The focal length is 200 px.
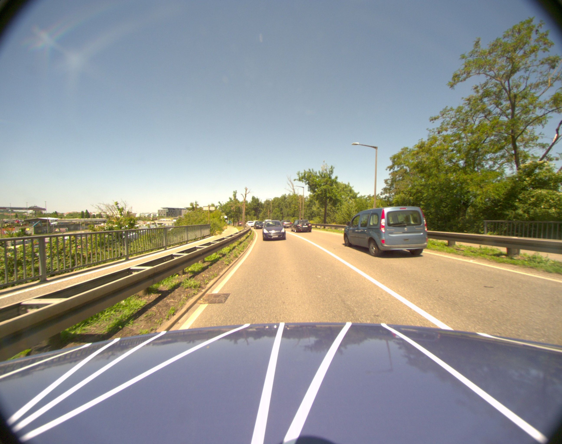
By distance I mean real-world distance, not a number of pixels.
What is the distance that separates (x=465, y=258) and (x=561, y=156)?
7927 millimetres

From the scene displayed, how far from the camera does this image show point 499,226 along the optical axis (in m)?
9.54

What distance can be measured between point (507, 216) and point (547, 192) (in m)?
1.57

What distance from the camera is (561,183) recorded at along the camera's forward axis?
8.40 meters

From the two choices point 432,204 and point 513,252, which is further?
point 432,204

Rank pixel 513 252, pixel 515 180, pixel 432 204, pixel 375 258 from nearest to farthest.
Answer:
1. pixel 513 252
2. pixel 375 258
3. pixel 515 180
4. pixel 432 204

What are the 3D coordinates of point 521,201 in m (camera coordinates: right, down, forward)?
(10.97, -1.05, 9.04)

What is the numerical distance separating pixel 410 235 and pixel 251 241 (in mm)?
10317

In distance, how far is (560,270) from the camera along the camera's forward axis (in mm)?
4657

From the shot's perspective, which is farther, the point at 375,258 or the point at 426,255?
the point at 375,258

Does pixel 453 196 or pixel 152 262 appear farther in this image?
pixel 453 196

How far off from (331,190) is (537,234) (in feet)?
56.3

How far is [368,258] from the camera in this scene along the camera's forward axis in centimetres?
759

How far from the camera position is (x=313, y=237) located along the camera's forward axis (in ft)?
51.2

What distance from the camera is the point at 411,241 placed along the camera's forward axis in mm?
5834

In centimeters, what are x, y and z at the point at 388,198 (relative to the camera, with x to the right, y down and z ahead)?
(1667, -408, 3088)

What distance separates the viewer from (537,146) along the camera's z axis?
35.9 feet

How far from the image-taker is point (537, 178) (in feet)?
28.4

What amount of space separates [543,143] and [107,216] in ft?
88.3

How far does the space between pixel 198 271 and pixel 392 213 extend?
606cm

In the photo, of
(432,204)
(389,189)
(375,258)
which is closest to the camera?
(375,258)

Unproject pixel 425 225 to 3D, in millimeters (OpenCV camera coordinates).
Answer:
(4659, 47, 6407)

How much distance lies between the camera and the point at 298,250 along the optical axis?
33.8ft
